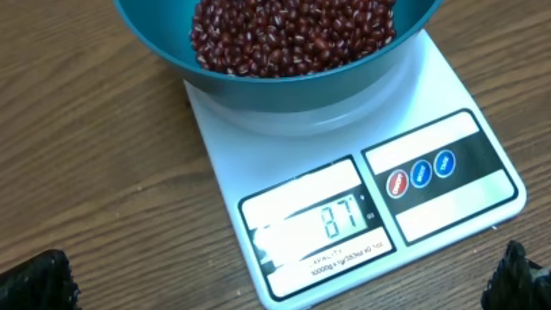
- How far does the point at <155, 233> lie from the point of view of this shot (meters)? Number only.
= 0.259
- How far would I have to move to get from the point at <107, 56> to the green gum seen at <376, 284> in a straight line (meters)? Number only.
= No green gum visible.
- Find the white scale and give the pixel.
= <375, 195>
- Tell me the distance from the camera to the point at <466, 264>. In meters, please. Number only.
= 0.233
